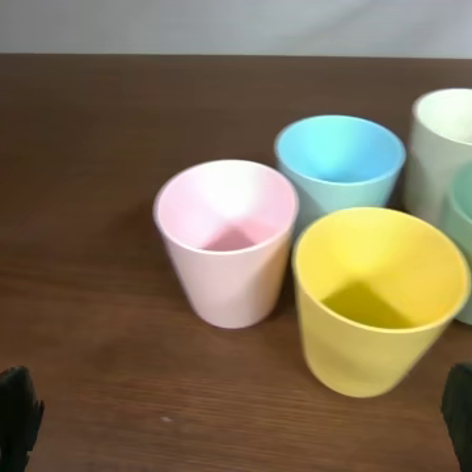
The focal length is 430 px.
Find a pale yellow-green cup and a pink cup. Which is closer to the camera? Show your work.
Pale yellow-green cup: at (382, 275), depth: about 24.0 cm
Pink cup: at (224, 207), depth: about 26.9 cm
Comparison: 24.0 < 26.9
Closer: pale yellow-green cup
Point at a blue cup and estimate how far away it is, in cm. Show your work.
Location: (338, 151)
Endpoints: (289, 179), (404, 151)
Span in the image = sqrt((404 - 289)^2 + (179 - 151)^2) = 118 px
Real span: about 7.4 cm
Distance = focal length * real span / span in the image = 430 * 7.4 / 118 = 27.0 cm
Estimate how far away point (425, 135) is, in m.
0.279
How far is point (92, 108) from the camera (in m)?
0.496
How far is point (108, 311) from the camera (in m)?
0.285
